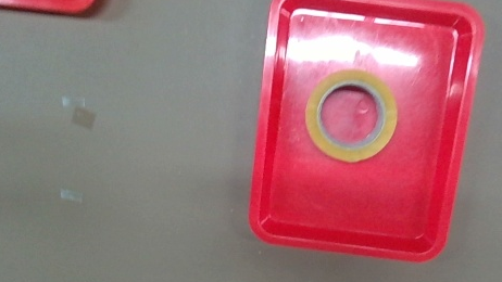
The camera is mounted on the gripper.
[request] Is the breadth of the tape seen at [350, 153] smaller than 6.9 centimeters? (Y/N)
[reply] N
